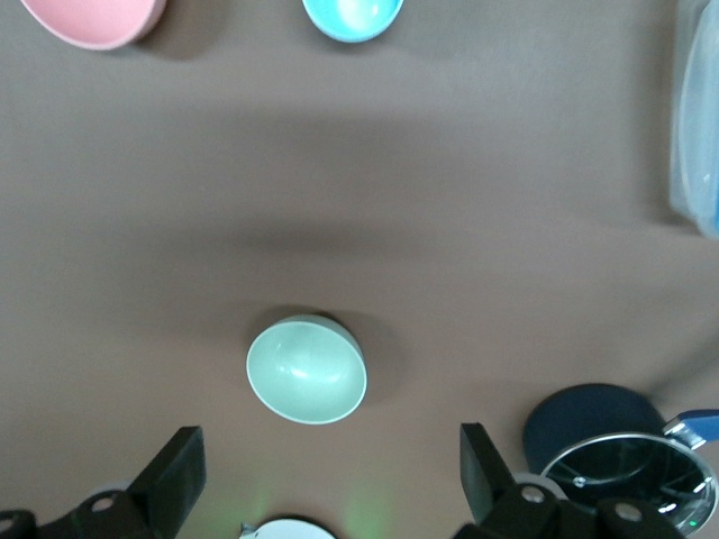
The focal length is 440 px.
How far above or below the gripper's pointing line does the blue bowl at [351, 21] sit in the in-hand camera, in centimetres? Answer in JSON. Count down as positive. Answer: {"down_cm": -24.9}
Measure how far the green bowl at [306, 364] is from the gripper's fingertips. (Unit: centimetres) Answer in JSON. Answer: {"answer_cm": 36.8}
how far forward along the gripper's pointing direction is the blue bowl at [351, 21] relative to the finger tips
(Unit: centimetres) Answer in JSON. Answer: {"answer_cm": 23.8}
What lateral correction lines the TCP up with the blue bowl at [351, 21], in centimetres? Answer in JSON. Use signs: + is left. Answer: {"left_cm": -0.3}
